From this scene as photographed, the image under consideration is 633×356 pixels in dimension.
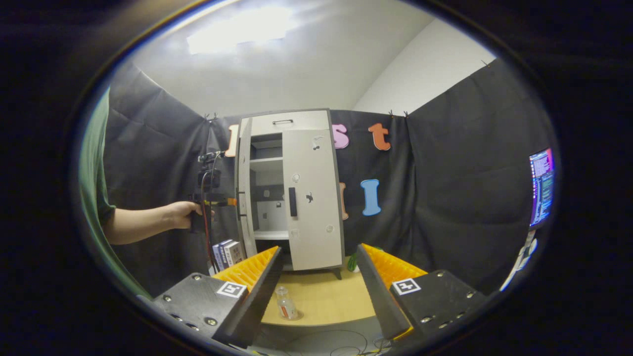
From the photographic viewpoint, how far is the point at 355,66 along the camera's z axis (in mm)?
1676

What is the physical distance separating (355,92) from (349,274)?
293.1 cm

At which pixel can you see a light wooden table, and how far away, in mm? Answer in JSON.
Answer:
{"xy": [327, 293], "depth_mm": 634}

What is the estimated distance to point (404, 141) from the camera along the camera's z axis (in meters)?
1.223

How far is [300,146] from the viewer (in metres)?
0.778

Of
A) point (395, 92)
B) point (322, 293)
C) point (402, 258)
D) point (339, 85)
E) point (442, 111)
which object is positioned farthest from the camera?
point (339, 85)

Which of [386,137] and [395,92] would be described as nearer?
[386,137]

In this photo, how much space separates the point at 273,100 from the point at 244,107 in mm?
569

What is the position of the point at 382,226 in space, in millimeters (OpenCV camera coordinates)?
(518, 404, 1139)

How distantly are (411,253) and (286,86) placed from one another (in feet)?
9.678

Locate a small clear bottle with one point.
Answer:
(286, 303)

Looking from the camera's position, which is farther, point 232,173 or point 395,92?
point 395,92

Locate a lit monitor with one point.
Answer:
[541,186]

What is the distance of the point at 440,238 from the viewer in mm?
857

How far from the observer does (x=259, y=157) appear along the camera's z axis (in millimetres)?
1062

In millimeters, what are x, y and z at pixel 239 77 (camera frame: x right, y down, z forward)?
(-1135, -1720, 1609)

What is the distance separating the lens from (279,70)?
1.678 meters

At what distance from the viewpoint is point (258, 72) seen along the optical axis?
1631mm

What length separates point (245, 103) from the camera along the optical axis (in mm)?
2264

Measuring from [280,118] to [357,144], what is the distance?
652mm
